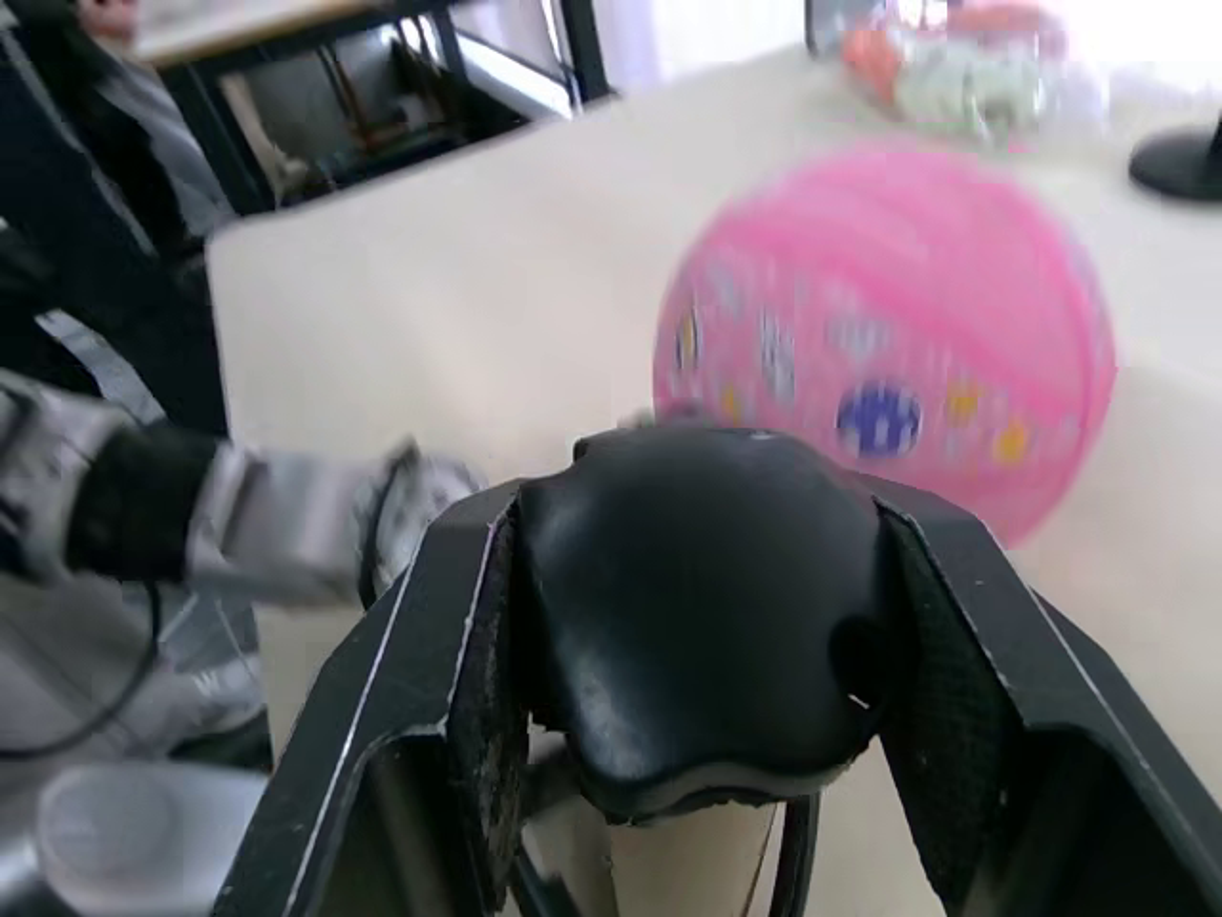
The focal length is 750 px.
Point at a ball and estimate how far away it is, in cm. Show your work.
Location: (888, 310)
Opposite edges: (700, 242), (1109, 397)
Span in pixels = sqrt((1109 - 700)^2 + (397 - 242)^2) = 437 px
Actual span: about 15.4 cm
Distance from the camera = focal length * actual span / span in pixels = 750 * 15.4 / 437 = 26.4 cm
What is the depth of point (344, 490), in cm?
29.5
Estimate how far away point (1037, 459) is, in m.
0.248
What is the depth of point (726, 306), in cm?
26.6
